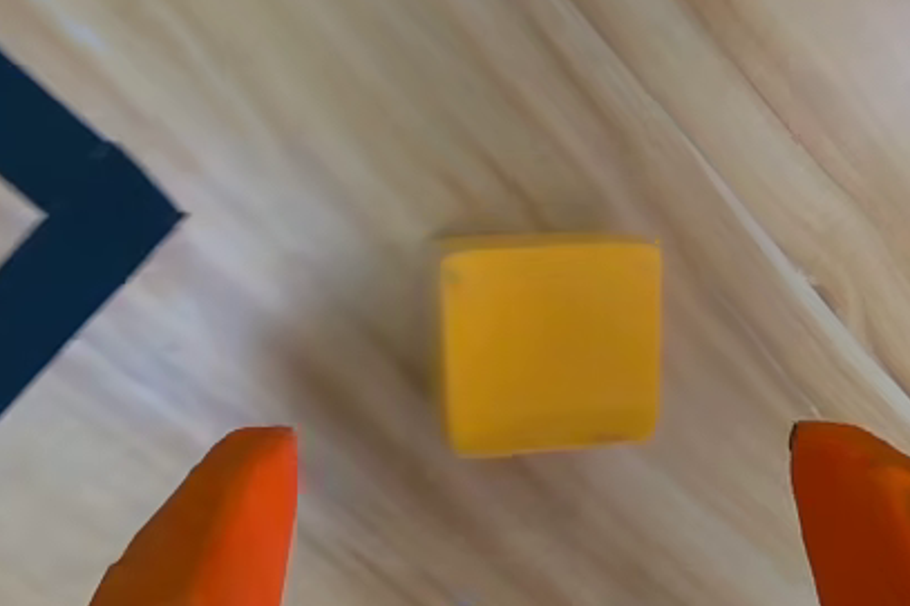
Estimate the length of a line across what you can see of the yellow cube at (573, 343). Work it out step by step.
Real span: about 4.4 cm
Edges: (442, 347), (659, 342)
Apparent span = sqrt((659 - 442)^2 + (347 - 342)^2) = 217 px
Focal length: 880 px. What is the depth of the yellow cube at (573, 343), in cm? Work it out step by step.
Depth = focal length * real span / apparent span = 880 * 4.4 / 217 = 17.8 cm
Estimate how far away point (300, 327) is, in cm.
19.1
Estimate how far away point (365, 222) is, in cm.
18.7
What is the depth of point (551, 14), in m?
0.183
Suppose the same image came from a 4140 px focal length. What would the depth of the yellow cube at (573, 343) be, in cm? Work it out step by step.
Depth = focal length * real span / apparent span = 4140 * 4.4 / 217 = 83.9 cm
